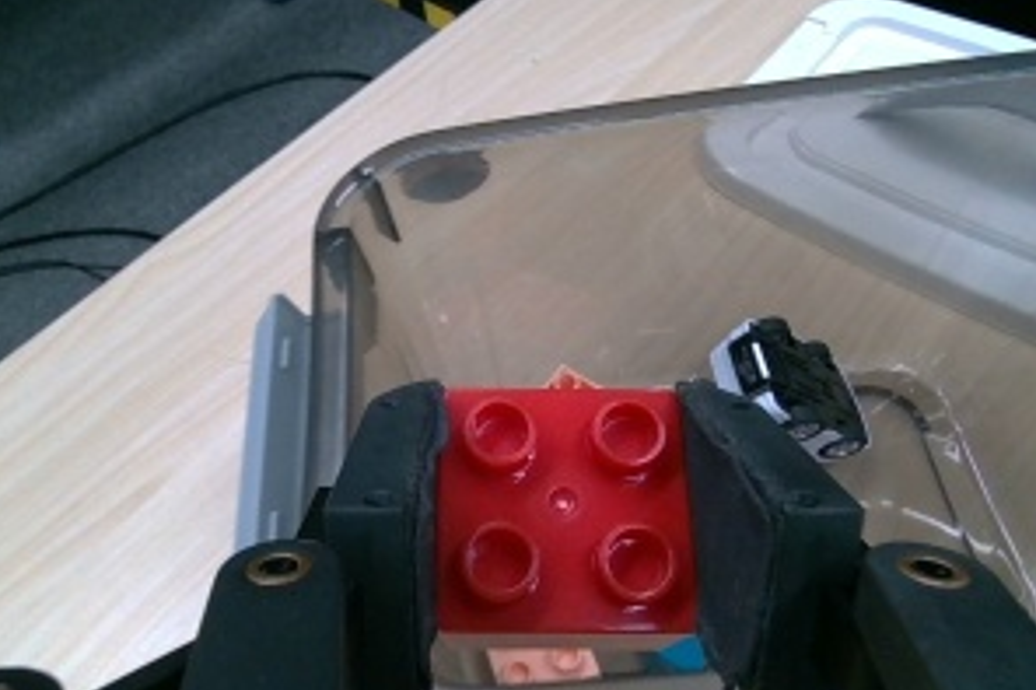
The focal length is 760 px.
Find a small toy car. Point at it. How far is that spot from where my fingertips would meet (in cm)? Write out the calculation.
Where the fingertips would meet: pixel (557, 460), depth ~ 11.4 cm
Small toy car: pixel (778, 369), depth ~ 25.0 cm
Forward = object depth - fingertip depth = 25.0 - 11.4 = 13.6 cm
Right of the fingertips ~ 8.4 cm
Down from the fingertips ~ -2.1 cm
Straight-line distance = sqrt(forward**2 + right**2 + down**2) = sqrt(13.6**2 + 8.4**2 + (-2.1)**2) = 16.1 cm
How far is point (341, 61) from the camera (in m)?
1.524
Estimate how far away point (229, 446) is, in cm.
32.4
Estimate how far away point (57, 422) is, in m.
0.340
